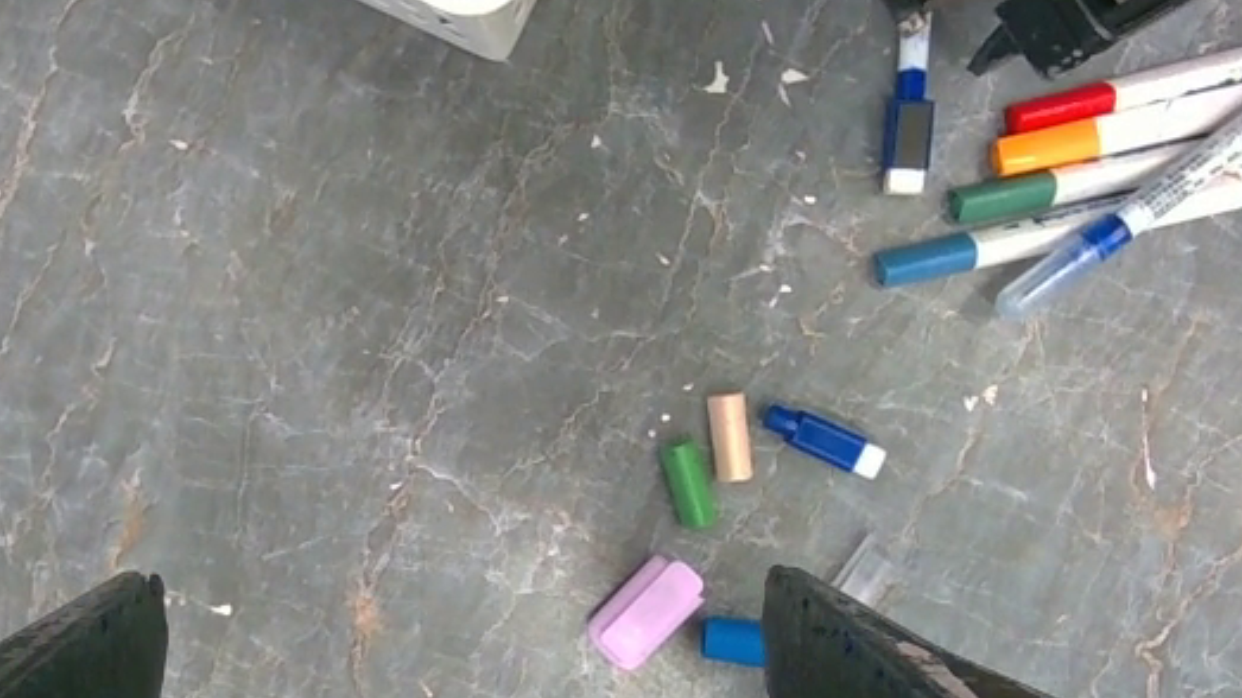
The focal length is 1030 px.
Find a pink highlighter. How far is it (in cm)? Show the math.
Location: (654, 599)
Opposite edges: (604, 653), (690, 567)
Size in the image = sqrt((690 - 604)**2 + (653 - 567)**2) = 122 px
Physical size ~ 4.3 cm
Distance from the camera = focal length * physical size / size in the image = 1030 * 4.3 / 122 = 36.3 cm
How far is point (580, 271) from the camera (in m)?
0.368
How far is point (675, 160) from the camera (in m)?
0.359
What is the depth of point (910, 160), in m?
0.340
